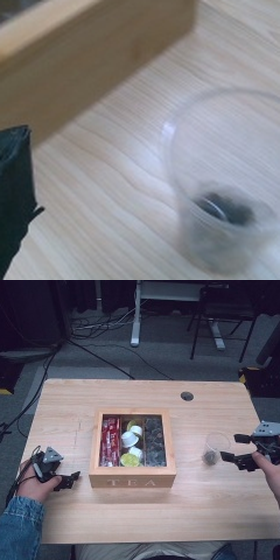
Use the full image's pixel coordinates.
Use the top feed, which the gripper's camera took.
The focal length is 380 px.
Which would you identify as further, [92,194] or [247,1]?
[247,1]

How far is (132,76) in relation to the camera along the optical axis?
310 mm

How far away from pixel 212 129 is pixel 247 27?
0.190 meters

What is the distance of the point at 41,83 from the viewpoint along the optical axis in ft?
0.788

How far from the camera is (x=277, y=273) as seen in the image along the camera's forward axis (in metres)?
0.222

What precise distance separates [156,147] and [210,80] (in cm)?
7.7

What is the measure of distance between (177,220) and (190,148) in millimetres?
71

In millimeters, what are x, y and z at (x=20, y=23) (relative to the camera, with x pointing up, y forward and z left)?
(68, 220, 70)

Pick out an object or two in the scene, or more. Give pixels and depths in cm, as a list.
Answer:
- cup (235, 171): 20.7 cm

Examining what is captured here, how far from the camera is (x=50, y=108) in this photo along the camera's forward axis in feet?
0.853

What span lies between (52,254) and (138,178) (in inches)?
2.82

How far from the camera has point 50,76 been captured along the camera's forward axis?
0.793 ft

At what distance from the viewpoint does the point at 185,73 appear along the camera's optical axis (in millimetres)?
310

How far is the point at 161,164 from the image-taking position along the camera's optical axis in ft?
0.864

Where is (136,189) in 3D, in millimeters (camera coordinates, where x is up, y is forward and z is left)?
(-32, 255, 2)

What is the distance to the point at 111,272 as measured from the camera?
0.227 m

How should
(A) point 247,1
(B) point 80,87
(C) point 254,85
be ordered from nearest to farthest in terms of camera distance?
(B) point 80,87 < (C) point 254,85 < (A) point 247,1

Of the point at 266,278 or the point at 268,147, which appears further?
the point at 266,278
